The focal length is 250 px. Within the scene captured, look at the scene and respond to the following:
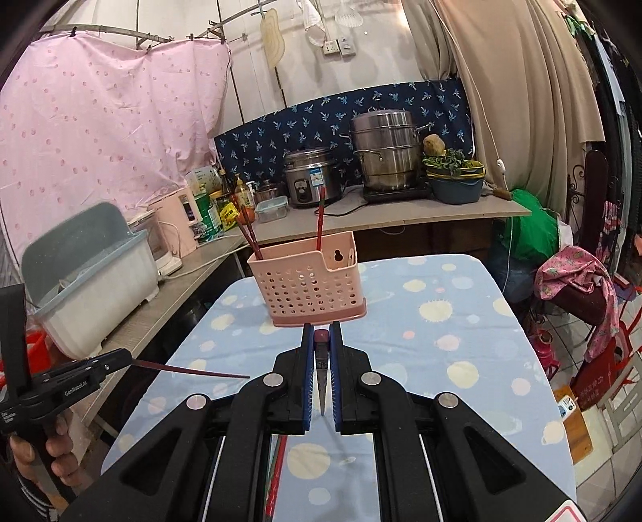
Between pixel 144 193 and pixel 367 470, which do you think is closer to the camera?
pixel 367 470

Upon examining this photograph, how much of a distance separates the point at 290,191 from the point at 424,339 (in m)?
0.922

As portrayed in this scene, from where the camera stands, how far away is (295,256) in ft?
1.298

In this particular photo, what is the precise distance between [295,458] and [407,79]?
1589 mm

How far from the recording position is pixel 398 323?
40.3 centimetres

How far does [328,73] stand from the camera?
3.527ft

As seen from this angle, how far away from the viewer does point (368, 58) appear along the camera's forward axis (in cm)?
99.2

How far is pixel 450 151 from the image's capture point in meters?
0.702

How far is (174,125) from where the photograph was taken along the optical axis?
93.9cm

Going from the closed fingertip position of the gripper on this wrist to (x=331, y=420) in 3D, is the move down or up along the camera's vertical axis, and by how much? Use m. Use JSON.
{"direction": "down", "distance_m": 0.156}

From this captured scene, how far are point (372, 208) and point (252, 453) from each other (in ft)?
3.112

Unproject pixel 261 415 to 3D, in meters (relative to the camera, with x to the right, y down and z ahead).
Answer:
(-0.017, 0.039, 0.057)

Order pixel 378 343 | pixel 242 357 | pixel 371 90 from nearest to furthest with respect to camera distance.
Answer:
pixel 378 343 < pixel 242 357 < pixel 371 90

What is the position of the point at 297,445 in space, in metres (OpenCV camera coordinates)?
(-0.031, 0.218, 0.252)

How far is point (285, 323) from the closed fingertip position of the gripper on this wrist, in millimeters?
359

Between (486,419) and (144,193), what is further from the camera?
(144,193)

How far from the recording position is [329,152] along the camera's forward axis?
1043 millimetres

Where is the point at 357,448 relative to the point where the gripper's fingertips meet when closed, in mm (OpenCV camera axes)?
(40, 172, 105)

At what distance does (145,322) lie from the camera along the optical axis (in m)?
0.470

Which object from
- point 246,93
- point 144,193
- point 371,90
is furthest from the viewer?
point 246,93

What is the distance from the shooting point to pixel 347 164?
1.258m

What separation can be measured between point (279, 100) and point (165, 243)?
103.6cm

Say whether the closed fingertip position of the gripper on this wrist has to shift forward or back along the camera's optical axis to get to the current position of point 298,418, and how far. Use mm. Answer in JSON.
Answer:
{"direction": "back", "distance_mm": 68}

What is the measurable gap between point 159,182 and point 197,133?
0.403 metres

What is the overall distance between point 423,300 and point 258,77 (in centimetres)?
149.3

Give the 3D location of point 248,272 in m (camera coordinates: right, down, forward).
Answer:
(-0.309, 0.009, 1.014)

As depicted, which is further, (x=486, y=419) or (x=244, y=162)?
(x=244, y=162)
